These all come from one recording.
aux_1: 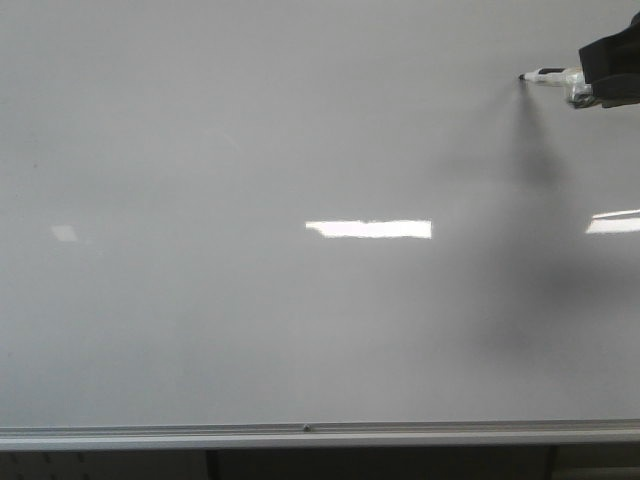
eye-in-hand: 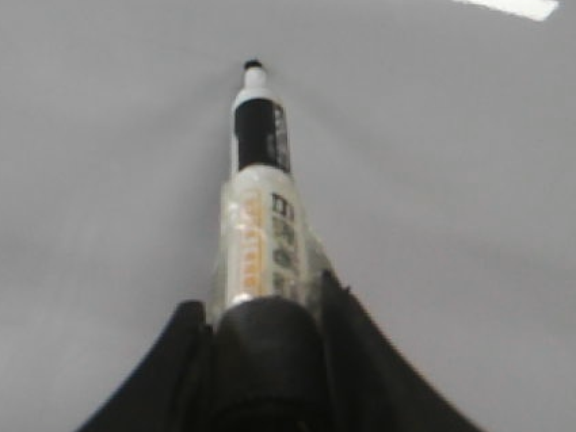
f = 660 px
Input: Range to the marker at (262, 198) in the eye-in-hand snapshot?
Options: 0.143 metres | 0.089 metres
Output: 0.143 metres
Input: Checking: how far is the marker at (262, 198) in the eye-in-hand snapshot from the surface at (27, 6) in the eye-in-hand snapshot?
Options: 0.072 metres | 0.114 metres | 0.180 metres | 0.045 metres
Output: 0.114 metres
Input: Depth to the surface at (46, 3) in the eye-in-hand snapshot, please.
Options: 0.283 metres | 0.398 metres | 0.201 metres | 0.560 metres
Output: 0.201 metres
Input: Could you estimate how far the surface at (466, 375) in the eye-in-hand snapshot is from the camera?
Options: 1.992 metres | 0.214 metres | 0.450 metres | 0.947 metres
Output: 0.214 metres
